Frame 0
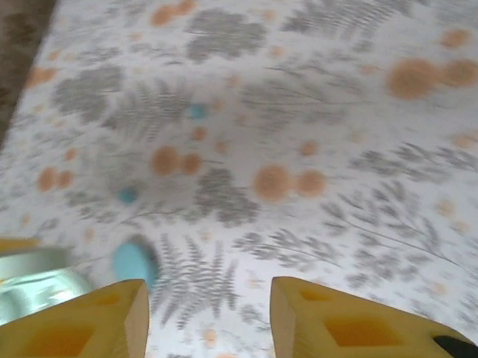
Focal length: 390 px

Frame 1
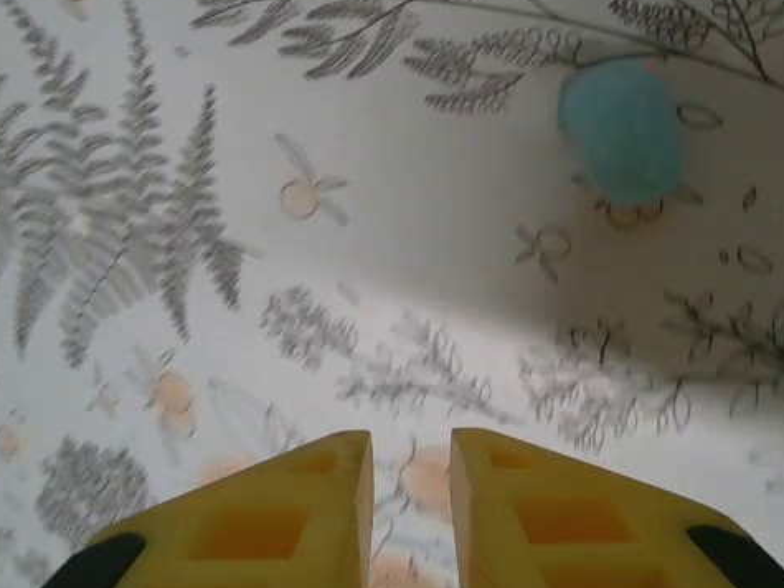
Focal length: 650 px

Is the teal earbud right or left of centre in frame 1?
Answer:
right
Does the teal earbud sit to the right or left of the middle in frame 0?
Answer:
left
